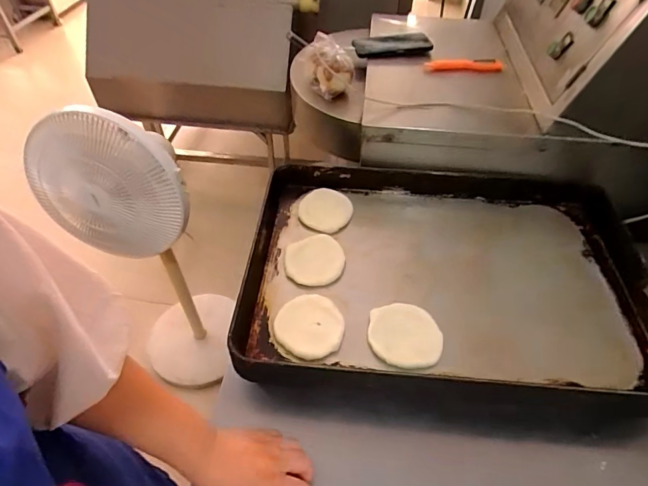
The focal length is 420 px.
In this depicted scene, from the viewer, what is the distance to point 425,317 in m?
0.61

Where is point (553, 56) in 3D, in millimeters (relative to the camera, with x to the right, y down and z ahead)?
(406, -330, 744)

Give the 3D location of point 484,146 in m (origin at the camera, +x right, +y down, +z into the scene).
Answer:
(0.282, -0.169, 0.737)

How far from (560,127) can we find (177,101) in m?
1.27

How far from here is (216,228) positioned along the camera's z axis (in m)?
2.12

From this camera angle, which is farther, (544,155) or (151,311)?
(151,311)

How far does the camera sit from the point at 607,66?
622 millimetres

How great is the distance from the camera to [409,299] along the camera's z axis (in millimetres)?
634

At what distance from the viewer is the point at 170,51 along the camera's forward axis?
55.64 inches

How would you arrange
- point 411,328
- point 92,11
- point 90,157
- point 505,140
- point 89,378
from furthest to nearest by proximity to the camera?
1. point 92,11
2. point 90,157
3. point 505,140
4. point 411,328
5. point 89,378

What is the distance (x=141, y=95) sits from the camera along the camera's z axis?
152.5 centimetres

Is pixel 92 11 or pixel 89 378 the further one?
pixel 92 11

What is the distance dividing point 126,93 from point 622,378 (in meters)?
1.63

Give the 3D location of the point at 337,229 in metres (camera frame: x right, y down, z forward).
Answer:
(0.023, -0.023, 0.734)

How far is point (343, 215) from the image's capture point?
2.460 feet

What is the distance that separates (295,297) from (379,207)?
10.59 inches

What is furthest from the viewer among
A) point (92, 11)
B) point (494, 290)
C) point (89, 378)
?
point (92, 11)

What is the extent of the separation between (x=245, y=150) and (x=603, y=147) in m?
1.42

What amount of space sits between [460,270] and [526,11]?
61.2 centimetres

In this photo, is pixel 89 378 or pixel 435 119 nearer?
pixel 89 378

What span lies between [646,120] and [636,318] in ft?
1.02

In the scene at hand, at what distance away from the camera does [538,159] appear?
756mm

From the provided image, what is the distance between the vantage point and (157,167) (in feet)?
2.65
